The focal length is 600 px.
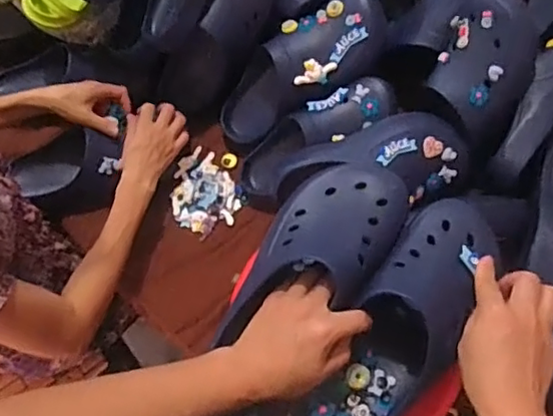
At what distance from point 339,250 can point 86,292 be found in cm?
36.9

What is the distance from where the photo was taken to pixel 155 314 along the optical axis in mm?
889

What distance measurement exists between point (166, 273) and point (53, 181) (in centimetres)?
21.6

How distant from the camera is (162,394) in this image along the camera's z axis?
49.3 cm

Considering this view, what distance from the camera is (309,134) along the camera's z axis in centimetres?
86.3

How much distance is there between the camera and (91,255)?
81.6 centimetres

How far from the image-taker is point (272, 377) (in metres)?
0.531

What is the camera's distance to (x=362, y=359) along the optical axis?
607 mm

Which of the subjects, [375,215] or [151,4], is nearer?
[375,215]

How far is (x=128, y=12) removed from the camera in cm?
91.8

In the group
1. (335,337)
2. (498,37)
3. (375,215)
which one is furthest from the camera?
(498,37)

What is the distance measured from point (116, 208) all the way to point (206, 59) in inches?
10.45

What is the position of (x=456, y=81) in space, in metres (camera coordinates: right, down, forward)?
(0.249, -0.175, 0.831)

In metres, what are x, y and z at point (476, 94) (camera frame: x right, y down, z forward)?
(0.272, -0.155, 0.820)

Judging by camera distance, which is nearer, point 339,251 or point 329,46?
point 339,251

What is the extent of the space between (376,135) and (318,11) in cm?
20.7

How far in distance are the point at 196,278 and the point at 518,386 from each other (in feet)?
1.715

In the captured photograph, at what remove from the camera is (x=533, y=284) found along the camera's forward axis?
55.1 centimetres

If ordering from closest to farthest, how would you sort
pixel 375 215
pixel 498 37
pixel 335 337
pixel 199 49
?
1. pixel 335 337
2. pixel 375 215
3. pixel 498 37
4. pixel 199 49

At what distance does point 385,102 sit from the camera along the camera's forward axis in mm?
859

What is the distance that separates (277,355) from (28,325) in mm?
317

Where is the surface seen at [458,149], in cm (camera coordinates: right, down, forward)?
(25.1, -8.1, 83.6)

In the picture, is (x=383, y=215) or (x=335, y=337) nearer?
(x=335, y=337)
